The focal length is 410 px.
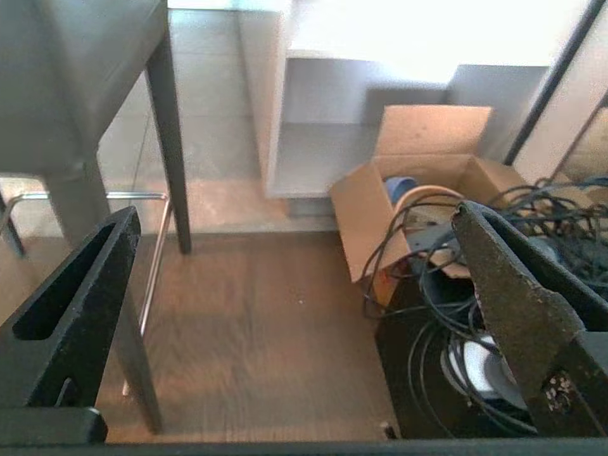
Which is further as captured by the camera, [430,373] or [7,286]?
[7,286]

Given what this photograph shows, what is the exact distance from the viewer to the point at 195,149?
1.254 m

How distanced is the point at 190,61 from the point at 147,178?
2.788 feet

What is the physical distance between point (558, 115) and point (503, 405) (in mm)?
602

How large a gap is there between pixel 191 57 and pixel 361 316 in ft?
4.708

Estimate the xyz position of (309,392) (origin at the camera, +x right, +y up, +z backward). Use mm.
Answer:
(7, -301, -740)

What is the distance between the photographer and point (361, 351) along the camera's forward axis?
81.9 cm

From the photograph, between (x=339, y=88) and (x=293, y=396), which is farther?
(x=339, y=88)

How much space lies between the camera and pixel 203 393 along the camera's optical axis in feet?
2.335

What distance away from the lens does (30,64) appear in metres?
0.252

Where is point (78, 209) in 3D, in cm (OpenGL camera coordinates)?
(-19.8, 1.6, -33.9)

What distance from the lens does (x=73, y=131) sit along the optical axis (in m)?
0.291

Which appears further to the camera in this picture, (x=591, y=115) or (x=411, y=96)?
(x=411, y=96)

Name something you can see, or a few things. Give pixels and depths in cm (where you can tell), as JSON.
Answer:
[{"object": "open cardboard box", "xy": [363, 213], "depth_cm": 83.6}, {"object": "chrome footrest bar", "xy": [158, 253]}]

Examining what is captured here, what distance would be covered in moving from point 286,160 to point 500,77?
52.6 cm

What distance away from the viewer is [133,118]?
1.337 meters

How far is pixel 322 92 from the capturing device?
114.2 cm

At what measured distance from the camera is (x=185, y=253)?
3.070ft
